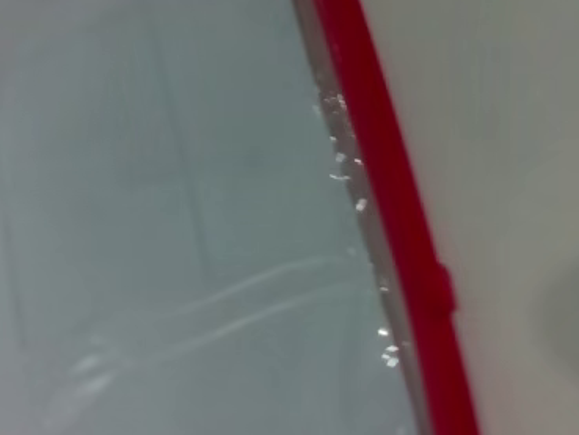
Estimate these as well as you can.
The spot at pixel (283, 325) has a depth from the camera of 256 millimeters.
The spot at pixel (325, 121) has a depth from the camera of 269 millimeters.
The spot at pixel (457, 142) has a depth from the camera of 254 millimeters.
The spot at pixel (394, 341) has a depth from the camera of 244 millimeters.
The spot at pixel (576, 303) has a depth from the camera of 232 millimeters.
The spot at pixel (502, 274) has a depth from the camera of 239 millimeters.
The image puts the spot at pixel (567, 407) at a depth of 226 millimeters.
